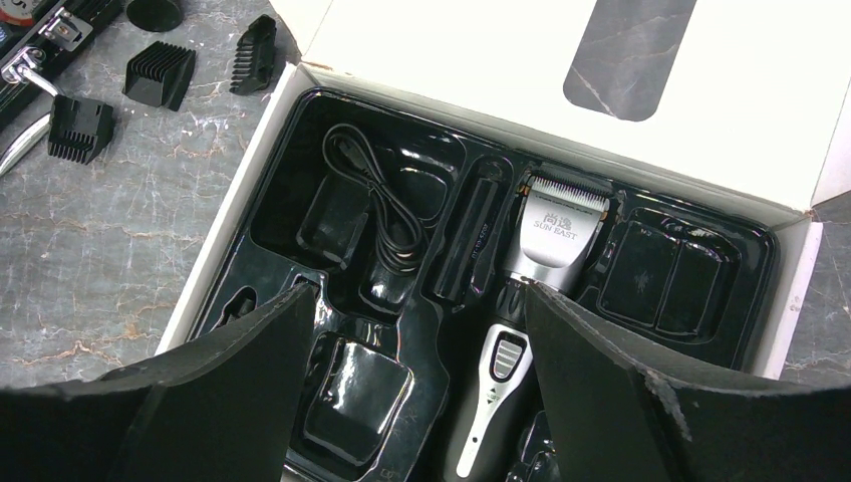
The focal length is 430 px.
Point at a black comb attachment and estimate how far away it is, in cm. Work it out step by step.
Location: (161, 69)
Endpoints: (128, 66), (189, 82)
Span in pixels = √((189 − 128)² + (82 − 66)²) = 63 px
Actual span ≈ 5.1 cm
Distance = focal length × actual span / span in pixels = 430 × 5.1 / 63 = 34.8 cm
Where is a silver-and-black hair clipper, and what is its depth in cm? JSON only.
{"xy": [562, 215], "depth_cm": 22.2}
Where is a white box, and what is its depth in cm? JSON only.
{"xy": [737, 148], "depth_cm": 19.2}
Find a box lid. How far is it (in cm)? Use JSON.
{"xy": [692, 85], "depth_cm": 20.2}
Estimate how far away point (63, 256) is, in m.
0.334
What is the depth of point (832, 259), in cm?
22.8
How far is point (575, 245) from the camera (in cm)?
21.4
